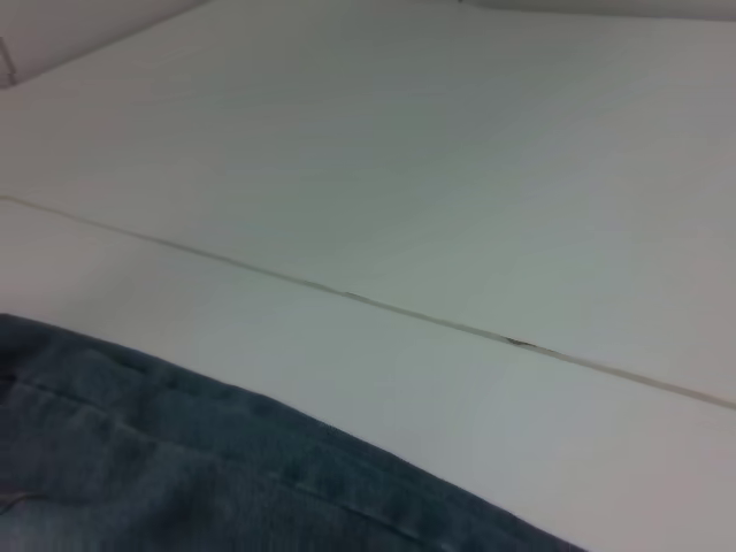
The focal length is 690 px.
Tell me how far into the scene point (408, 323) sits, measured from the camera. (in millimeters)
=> 402mm
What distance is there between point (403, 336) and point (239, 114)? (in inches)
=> 15.5in
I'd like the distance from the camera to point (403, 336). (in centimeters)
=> 39.3cm
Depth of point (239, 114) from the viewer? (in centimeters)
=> 70.0cm
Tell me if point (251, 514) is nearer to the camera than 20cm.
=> Nope
